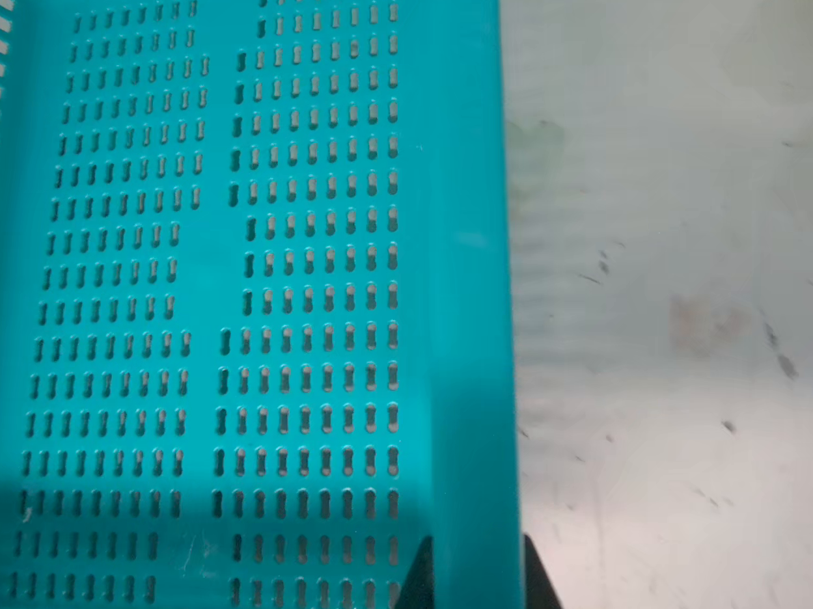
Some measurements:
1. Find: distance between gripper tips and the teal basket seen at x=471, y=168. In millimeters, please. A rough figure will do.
75 millimetres
